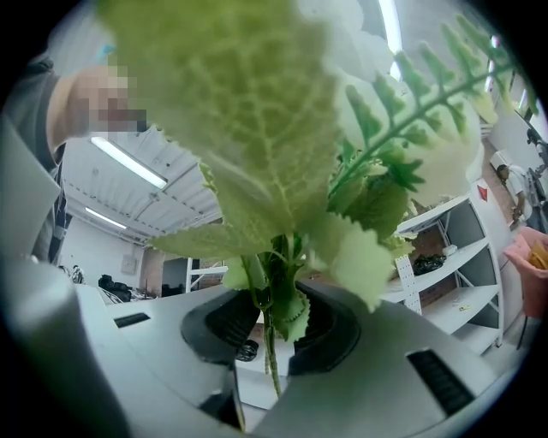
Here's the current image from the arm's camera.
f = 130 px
Query: checking depth order, point (207, 202) or point (162, 141) nearer the camera?
Result: Point (162, 141)
Query: Is point (173, 262) or point (211, 269) the nearer one?
Result: Point (211, 269)
Query: Estimate how far from the lens point (170, 185) is. A rough figure will do. Write numbers in words.
Result: One hundred ninety-three centimetres
Query: Depth reading at point (209, 205)? A rough figure will do. Write numbers in words.
Result: Two hundred fifty-eight centimetres
